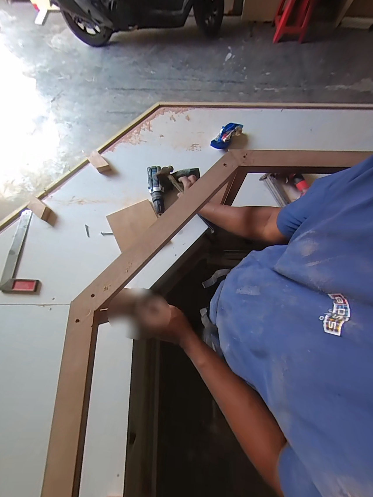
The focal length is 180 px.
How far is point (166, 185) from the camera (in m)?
0.662
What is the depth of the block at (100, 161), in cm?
74.6
